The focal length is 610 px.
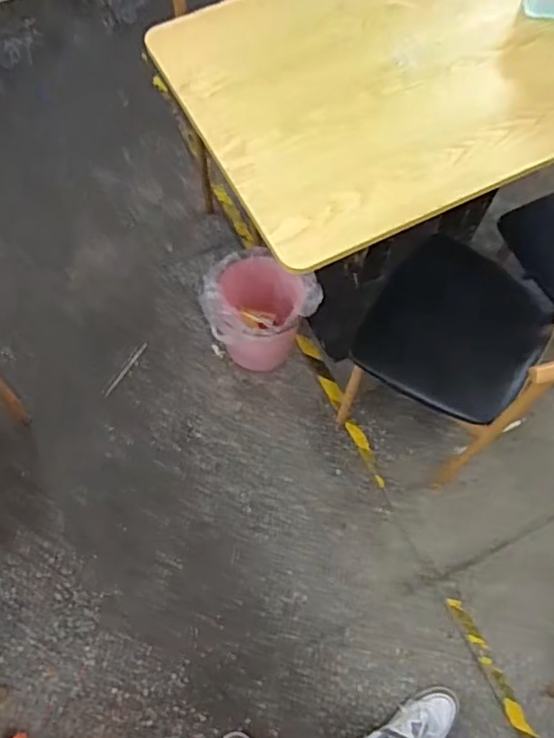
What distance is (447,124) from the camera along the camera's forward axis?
1.074m

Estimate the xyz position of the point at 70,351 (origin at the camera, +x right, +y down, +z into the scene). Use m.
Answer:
(-0.540, -0.041, 1.585)

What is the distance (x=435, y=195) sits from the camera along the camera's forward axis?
1004 mm

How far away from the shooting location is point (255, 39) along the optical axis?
3.893ft

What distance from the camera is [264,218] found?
100.2cm

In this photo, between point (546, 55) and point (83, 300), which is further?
point (83, 300)

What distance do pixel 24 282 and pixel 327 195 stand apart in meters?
0.978

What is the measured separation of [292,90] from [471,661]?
1.241 m

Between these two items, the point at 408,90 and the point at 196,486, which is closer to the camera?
the point at 408,90

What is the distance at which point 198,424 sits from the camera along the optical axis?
5.041ft

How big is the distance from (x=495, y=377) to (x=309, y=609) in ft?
2.193

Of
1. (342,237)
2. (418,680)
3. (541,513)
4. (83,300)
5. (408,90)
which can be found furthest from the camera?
(83,300)

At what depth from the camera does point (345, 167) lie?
1054mm

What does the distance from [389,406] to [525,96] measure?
2.490ft

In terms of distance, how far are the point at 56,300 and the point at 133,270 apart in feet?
0.748

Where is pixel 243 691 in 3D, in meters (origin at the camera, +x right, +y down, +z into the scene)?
(-0.075, 0.718, 1.276)

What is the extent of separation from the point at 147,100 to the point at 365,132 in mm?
1194

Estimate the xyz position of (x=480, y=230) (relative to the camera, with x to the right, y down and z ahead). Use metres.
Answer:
(0.549, -0.366, 1.700)

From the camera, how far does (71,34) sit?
2.046 meters

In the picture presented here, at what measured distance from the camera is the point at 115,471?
1473mm

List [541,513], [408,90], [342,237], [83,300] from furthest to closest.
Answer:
[83,300], [541,513], [408,90], [342,237]

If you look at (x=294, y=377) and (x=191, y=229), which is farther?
(x=191, y=229)

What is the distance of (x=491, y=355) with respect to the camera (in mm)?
1184
